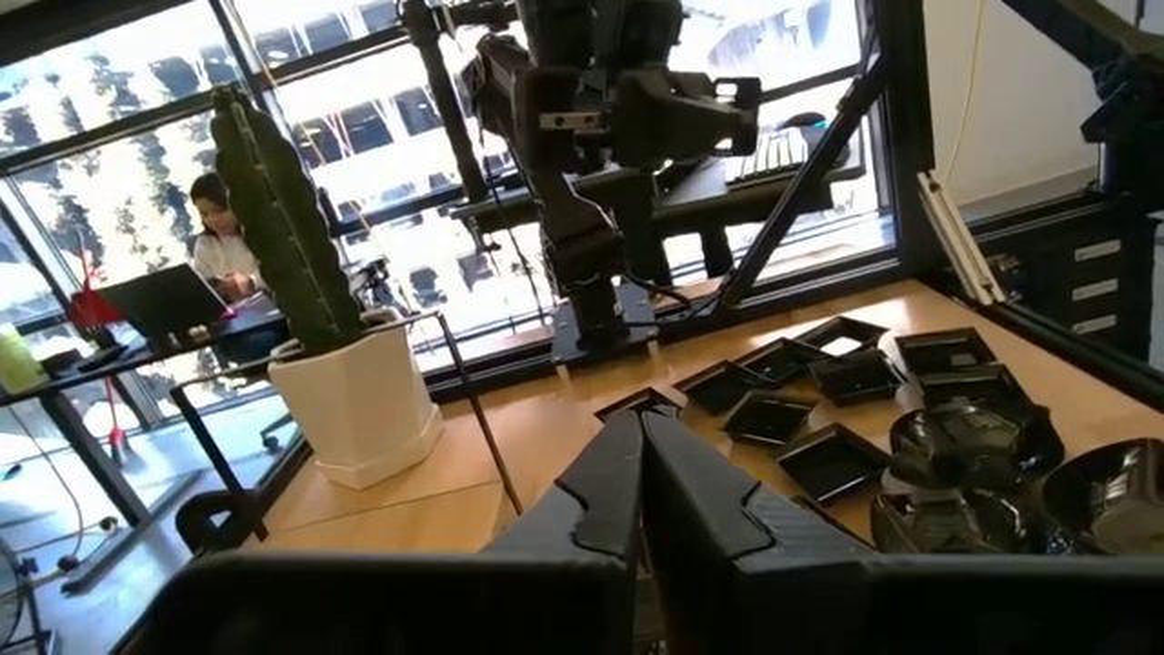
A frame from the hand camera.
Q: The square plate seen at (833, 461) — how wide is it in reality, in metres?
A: About 0.057 m.
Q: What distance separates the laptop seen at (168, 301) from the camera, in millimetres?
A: Its depth is about 1998 mm.
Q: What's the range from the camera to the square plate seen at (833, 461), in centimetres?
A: 39.6 cm from the camera.
